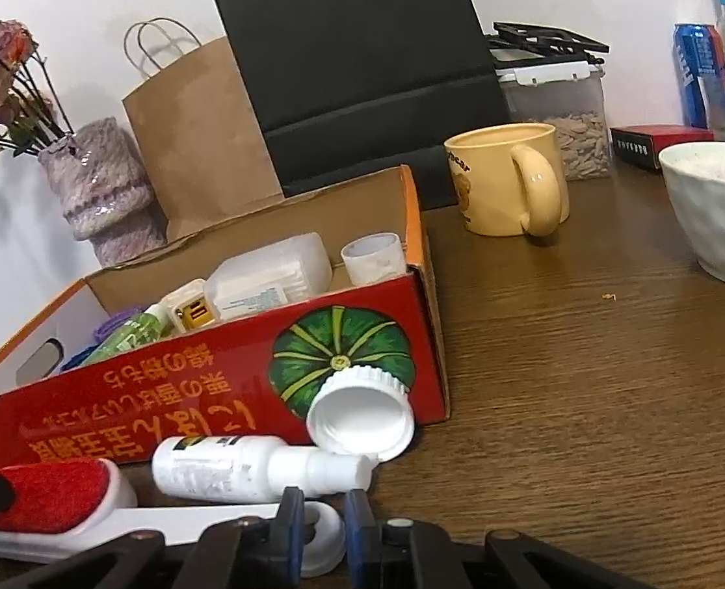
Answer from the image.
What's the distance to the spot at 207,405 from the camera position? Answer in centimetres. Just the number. 20.0
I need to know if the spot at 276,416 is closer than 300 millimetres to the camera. Yep
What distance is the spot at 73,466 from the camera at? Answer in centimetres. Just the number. 19.6
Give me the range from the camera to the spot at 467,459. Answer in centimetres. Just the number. 17.7
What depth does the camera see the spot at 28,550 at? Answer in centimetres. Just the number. 15.7
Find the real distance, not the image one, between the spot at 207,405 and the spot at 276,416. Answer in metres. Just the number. 0.031
